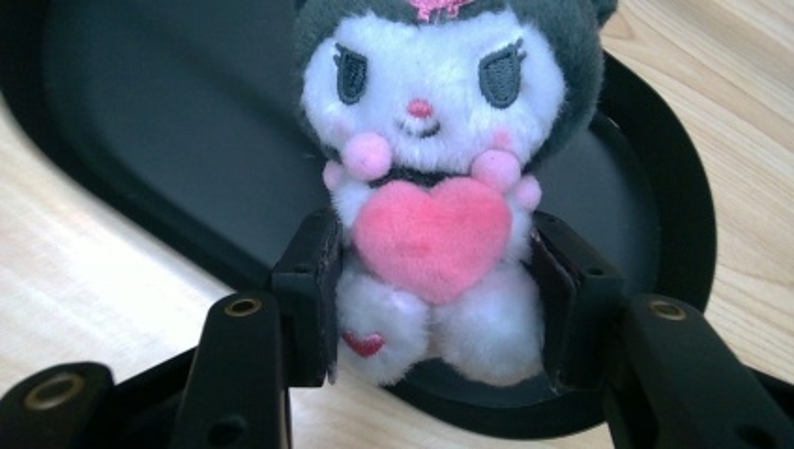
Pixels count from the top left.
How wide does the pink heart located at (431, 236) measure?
roughly 0.024 m
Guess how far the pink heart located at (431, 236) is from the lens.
roughly 0.066 m
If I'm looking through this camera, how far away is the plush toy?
roughly 0.066 m
